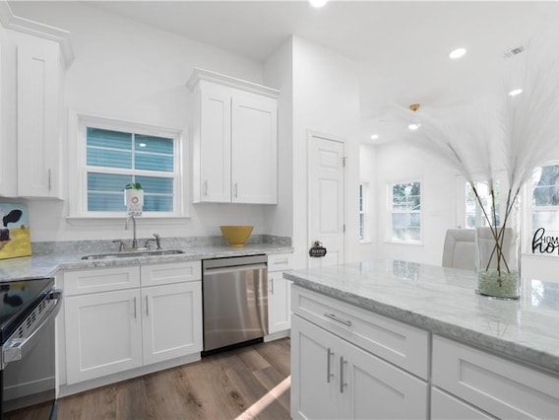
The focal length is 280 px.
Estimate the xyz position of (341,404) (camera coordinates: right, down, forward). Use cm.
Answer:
(26, 82, 116)

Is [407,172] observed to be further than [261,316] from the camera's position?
Yes

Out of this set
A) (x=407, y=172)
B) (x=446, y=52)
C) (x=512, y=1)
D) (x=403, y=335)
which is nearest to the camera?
(x=403, y=335)

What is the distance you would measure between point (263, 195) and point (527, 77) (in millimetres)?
2335

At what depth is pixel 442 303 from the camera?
989 mm

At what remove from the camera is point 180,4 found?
249 centimetres

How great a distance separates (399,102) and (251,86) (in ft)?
8.57

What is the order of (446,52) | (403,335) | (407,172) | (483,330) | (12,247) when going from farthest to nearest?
(407,172) > (446,52) > (12,247) > (403,335) > (483,330)

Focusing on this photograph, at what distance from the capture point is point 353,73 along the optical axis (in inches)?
132

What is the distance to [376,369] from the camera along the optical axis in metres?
1.02

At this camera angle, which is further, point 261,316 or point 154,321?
point 261,316

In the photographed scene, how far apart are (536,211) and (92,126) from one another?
5858 mm

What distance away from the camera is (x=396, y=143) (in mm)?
6267

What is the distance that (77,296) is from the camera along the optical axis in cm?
184

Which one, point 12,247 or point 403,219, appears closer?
point 12,247

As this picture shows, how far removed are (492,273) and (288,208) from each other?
1.99 m

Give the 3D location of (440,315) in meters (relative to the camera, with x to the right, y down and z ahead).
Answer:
(0.49, 0.33, 0.85)

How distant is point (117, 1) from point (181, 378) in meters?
3.24

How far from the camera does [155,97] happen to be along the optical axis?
2746mm

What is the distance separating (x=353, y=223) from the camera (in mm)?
3256

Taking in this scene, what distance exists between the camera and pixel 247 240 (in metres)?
2.97

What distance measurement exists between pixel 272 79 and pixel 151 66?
4.26ft

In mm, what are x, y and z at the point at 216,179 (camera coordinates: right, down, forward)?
(-633, -298, 2729)
